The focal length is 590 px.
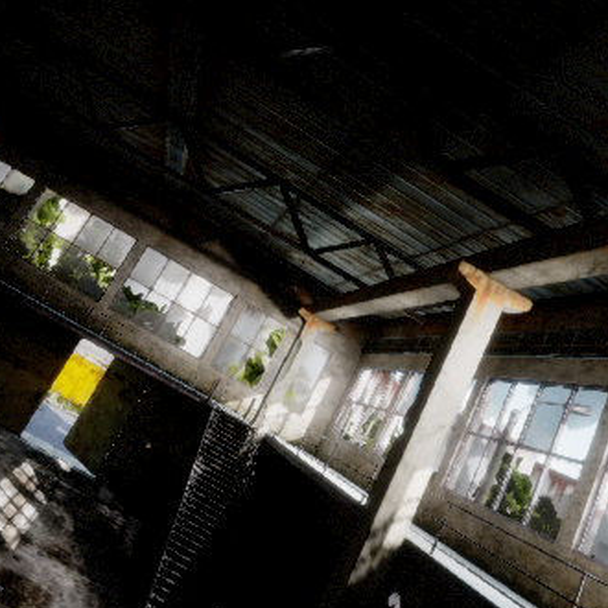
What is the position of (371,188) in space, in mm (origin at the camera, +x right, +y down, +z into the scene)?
(1398, -2488, 12367)

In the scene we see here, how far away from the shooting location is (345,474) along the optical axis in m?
18.2

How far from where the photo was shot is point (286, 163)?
13349mm

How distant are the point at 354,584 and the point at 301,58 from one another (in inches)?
300

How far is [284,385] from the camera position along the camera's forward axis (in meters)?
18.1

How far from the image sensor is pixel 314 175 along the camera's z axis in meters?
13.2

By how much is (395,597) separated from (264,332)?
61.6 meters

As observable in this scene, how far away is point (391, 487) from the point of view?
8254mm

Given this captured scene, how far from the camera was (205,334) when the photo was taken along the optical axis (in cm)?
7476

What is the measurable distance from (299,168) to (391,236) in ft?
9.30

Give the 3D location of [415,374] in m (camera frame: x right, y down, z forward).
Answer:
(3.18, 1.95, 17.71)

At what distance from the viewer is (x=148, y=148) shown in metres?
17.5

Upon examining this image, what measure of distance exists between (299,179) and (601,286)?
6716 millimetres

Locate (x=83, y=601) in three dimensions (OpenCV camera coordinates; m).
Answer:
(-4.14, 5.45, 11.50)

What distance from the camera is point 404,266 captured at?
1574 cm

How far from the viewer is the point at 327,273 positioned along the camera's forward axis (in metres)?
20.3

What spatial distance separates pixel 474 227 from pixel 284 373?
843 cm

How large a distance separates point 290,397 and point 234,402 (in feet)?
76.9
